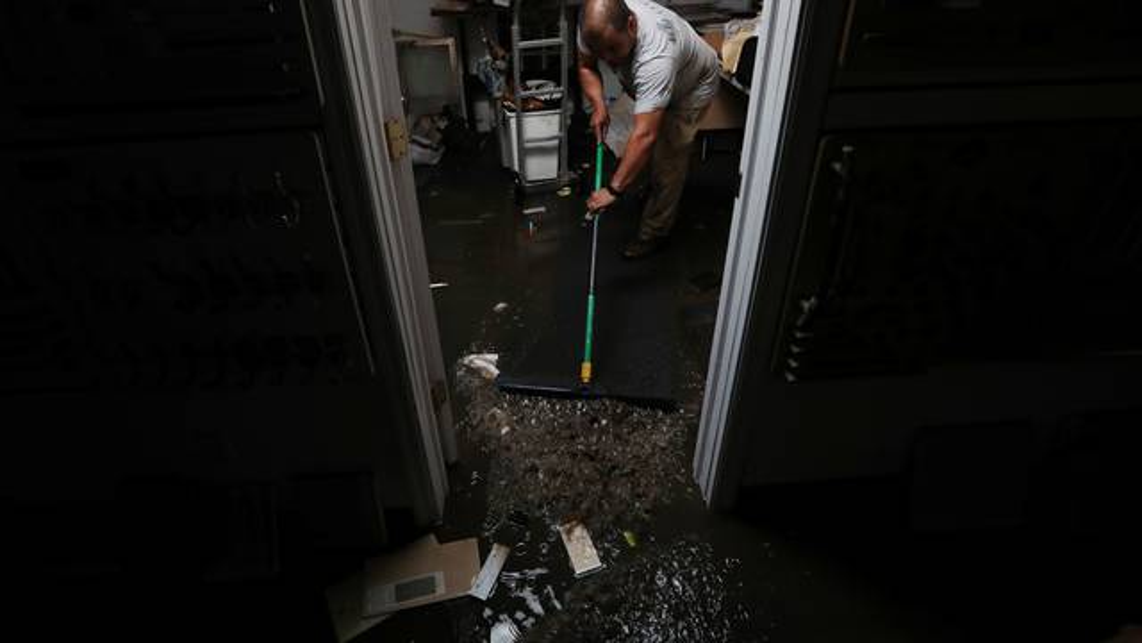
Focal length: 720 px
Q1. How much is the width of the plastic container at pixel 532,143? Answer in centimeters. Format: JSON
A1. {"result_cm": 35.6}

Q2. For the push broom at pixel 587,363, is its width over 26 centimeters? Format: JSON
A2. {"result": true}

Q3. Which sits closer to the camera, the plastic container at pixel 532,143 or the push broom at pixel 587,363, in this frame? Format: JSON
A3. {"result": "push broom"}

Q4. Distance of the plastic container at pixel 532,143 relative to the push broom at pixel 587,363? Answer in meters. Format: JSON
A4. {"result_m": 1.672}

